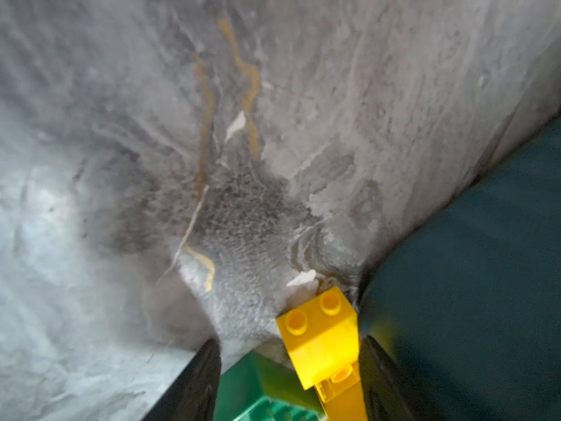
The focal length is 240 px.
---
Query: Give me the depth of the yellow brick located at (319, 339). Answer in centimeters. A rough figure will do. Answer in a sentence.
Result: From where the picture was taken, the yellow brick located at (319, 339) is about 9 centimetres away.
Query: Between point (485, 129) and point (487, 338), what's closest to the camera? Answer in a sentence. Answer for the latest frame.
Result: Weighing point (485, 129) against point (487, 338) for camera distance, the nearer is point (487, 338).
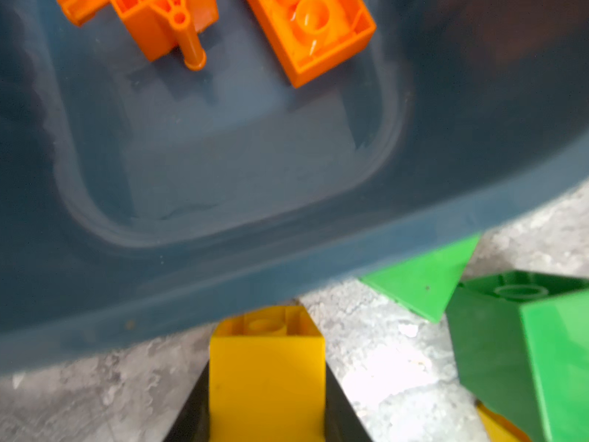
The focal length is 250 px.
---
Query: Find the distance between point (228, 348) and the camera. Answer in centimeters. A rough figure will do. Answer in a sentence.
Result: Along the camera's viewing axis, point (228, 348) is 7 centimetres out.
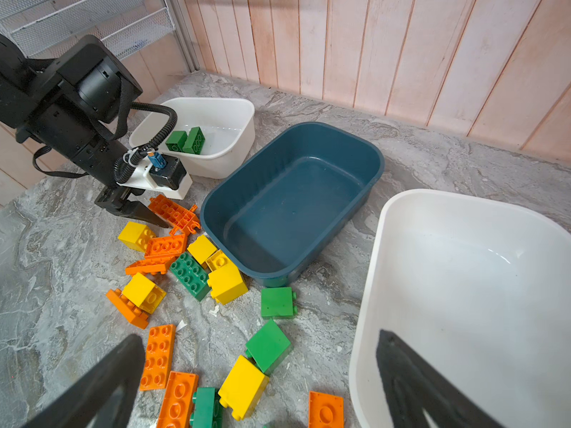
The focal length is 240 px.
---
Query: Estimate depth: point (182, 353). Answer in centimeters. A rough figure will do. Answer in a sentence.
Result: The depth of point (182, 353) is 28 centimetres.
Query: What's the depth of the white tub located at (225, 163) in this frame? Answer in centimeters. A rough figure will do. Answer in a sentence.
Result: The z-distance from the camera to the white tub located at (225, 163) is 40 centimetres.
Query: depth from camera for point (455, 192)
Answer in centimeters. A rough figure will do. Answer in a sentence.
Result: The distance between the lens and point (455, 192) is 37 centimetres.
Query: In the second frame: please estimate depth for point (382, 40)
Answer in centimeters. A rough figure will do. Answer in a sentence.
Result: The range from the camera to point (382, 40) is 10 centimetres.
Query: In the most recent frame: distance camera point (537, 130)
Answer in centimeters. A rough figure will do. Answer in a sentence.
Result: Along the camera's viewing axis, point (537, 130) is 40 centimetres out.
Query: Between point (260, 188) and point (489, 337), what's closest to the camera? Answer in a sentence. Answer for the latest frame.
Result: Of point (260, 188) and point (489, 337), the one in front from the camera's view is point (489, 337).
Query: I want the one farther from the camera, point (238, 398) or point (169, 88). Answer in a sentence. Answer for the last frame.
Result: Depth comparison of point (238, 398) and point (169, 88): the farther is point (169, 88).
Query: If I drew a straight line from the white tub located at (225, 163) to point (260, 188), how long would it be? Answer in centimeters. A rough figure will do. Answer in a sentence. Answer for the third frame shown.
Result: Between the white tub located at (225, 163) and point (260, 188), the distance is 8 centimetres.
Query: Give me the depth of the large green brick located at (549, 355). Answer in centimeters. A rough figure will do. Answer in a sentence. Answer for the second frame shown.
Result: The distance from the camera to the large green brick located at (549, 355) comes out to 8 centimetres.
